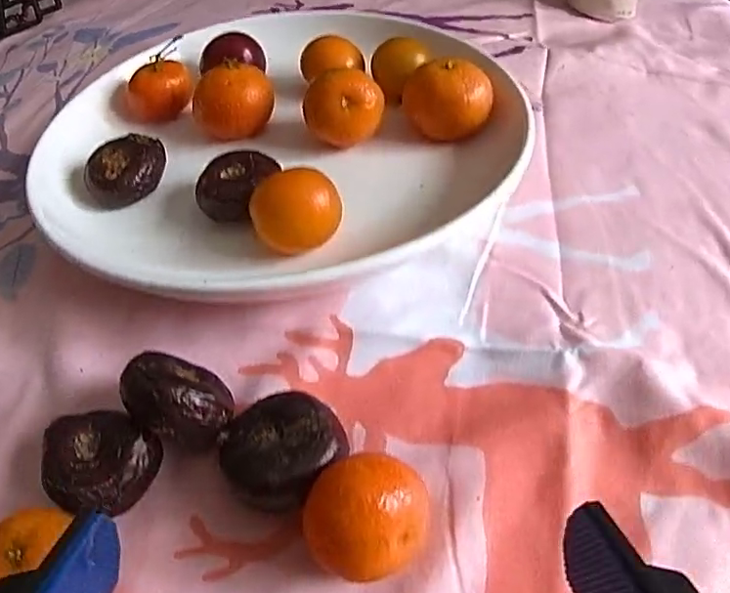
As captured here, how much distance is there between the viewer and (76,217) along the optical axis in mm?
264

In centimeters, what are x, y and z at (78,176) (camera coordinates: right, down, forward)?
(-15.1, -6.7, 29.1)

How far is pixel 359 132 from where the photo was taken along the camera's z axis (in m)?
0.289

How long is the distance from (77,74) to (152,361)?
13.61 inches

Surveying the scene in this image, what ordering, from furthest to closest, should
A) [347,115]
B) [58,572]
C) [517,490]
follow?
[347,115]
[517,490]
[58,572]

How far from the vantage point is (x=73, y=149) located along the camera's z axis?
299mm

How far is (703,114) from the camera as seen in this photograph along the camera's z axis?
33.0 cm

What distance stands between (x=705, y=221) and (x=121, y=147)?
29.4 centimetres

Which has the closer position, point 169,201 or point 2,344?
point 2,344

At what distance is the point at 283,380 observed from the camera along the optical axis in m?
0.217

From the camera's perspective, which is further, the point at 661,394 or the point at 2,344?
the point at 2,344

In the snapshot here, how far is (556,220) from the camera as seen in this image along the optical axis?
0.268 metres

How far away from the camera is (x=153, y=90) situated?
32.0 centimetres

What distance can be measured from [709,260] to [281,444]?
0.207 meters

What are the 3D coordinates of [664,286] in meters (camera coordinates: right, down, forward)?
(0.129, -0.006, 0.238)

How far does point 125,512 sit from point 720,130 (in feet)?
1.235

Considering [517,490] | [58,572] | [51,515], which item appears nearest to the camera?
[58,572]

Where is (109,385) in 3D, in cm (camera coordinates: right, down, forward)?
(-10.0, 3.4, 21.9)

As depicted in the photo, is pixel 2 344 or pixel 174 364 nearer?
pixel 174 364

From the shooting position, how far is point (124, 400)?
0.186 m

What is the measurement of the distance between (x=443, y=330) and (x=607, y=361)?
0.210ft

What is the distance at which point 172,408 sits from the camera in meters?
0.178

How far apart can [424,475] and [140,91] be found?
26.8 cm
